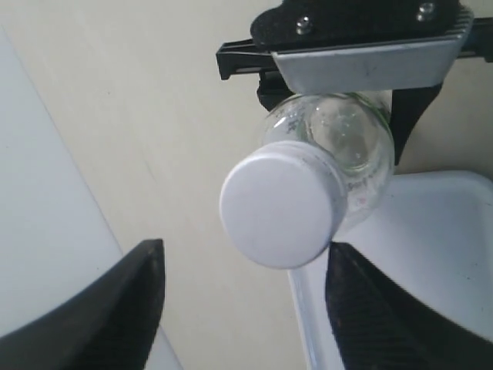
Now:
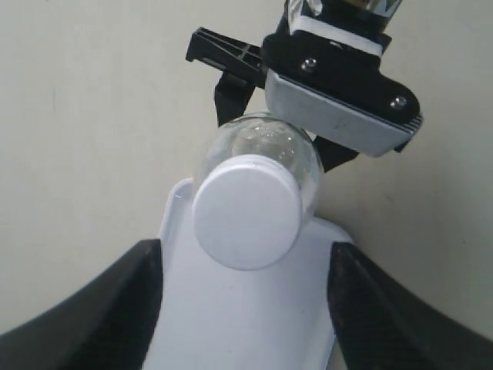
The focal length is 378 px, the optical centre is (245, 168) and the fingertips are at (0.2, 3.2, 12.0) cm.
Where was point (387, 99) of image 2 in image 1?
[410, 15]
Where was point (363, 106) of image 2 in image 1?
[383, 38]
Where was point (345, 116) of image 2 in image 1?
[367, 57]
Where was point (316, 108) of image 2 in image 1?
[332, 65]
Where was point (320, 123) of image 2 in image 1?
[348, 79]
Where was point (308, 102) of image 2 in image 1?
[320, 63]
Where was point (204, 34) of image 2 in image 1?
[226, 48]
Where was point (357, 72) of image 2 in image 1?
[361, 3]
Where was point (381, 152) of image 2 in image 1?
[440, 75]
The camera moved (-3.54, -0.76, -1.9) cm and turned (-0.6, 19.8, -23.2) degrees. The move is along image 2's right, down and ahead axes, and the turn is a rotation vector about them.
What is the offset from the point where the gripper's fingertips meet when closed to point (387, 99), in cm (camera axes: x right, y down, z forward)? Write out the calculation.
In image 1: (410, 15)
Lens distortion: small
Without the rotation = (410, 15) rotated by (0.6, -19.8, 23.2) degrees = (315, 72)
Disparity in x = 315 - 387 = -72 px
Pixels from centre = 315 - 245 = 70 px
Depth = (focal length * move right - pixels from centre * move ahead) / disparity = (378 * (-3.54) - 70 * (-1.9)) / (-72) = (-1338.12 - (-133)) / (-72) = -1205.12 / (-72) = 16.7 cm
Right of the camera = (x - centre x) * depth / focal length = (387 - 245) * 16.7 / 378 = 6.3 cm
Down from the camera = (y - centre y) * depth / focal length = (99 - 168) * 16.7 / 378 = -3.0 cm
From the fingertips = (right, down, depth) - fingertips = (6.3, -3.0, 16.7) - (0.2, 3.2, 12.0) = (6.1, -6.2, 4.7) cm
Between the fingers? no
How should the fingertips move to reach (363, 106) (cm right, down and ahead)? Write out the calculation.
In image 1: (383, 38)
Lens distortion: small
Without the rotation = (383, 38) rotated by (0.6, -19.8, 23.2) degrees = (287, 79)
Disparity in x = 287 - 363 = -76 px
Pixels from centre = 287 - 245 = 42 px
Depth = (focal length * move right - pixels from centre * move ahead) / disparity = (378 * (-3.54) - 42 * (-1.9)) / (-76) = (-1338.12 - (-79.8)) / (-76) = -1258.32 / (-76) = 16.6 cm
Right of the camera = (x - centre x) * depth / focal length = (363 - 245) * 16.6 / 378 = 5.2 cm
Down from the camera = (y - centre y) * depth / focal length = (106 - 168) * 16.6 / 378 = -2.7 cm
From the fingertips = (right, down, depth) - fingertips = (5.2, -2.7, 16.6) - (0.2, 3.2, 12.0) = (5.0, -5.9, 4.6) cm
Between the fingers? no
